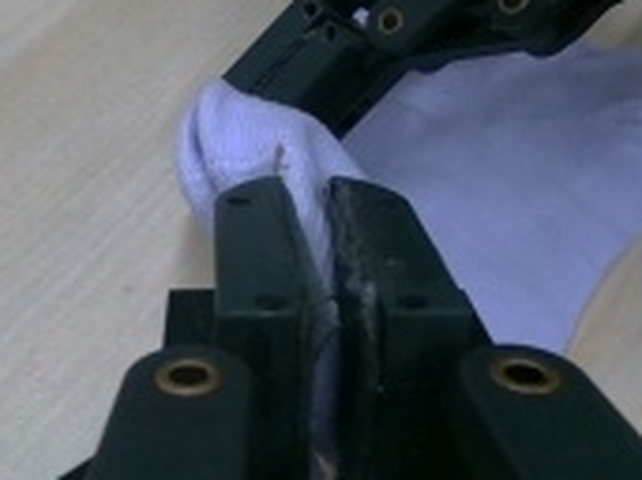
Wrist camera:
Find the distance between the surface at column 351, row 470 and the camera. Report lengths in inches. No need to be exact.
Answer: 3
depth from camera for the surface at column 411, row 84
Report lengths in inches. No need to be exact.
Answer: 8
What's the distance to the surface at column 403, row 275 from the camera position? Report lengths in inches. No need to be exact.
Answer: 3
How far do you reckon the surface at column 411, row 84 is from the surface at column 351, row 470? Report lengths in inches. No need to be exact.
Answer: 5
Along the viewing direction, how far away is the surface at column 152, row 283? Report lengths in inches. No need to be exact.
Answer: 7
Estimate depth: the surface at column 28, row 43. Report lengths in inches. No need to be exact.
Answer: 8
